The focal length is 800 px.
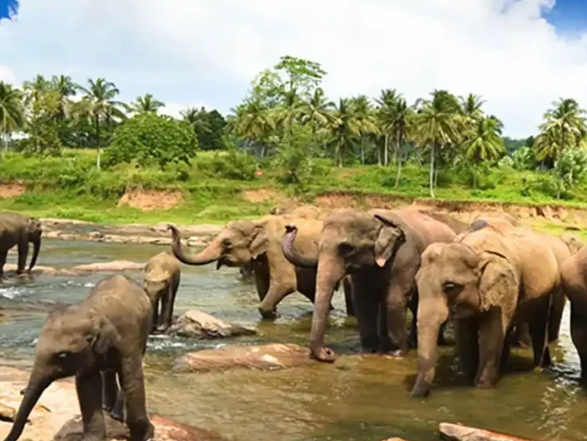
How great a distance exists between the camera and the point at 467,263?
1131 cm

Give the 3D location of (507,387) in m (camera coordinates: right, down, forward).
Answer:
(3.39, 2.64, 12.60)

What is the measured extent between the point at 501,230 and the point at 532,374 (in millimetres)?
2723

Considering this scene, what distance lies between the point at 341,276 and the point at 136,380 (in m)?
5.86

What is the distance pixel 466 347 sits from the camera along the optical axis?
1274 centimetres

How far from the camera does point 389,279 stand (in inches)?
560

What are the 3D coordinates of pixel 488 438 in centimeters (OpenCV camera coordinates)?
(228, 255, 931)

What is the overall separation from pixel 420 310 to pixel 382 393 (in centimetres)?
178

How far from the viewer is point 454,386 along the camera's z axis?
1247 centimetres

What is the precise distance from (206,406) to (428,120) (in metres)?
69.9

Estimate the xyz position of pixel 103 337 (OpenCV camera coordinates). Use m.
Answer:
(-1.85, 1.14, 7.92)

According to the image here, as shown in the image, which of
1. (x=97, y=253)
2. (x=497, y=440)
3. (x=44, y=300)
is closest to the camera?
(x=497, y=440)

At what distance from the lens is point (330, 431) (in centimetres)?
1026

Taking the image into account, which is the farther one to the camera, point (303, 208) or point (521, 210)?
point (521, 210)

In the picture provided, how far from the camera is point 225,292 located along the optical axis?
25.6m

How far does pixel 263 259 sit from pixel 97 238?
32.0m

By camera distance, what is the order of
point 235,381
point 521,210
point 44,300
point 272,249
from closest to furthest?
point 235,381
point 272,249
point 44,300
point 521,210

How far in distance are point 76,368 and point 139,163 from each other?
72675 millimetres

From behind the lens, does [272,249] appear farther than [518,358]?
Yes

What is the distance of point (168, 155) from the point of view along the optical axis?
79007 mm

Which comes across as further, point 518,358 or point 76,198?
point 76,198

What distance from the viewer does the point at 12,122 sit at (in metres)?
79.9

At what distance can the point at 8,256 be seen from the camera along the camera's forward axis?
34.8 metres
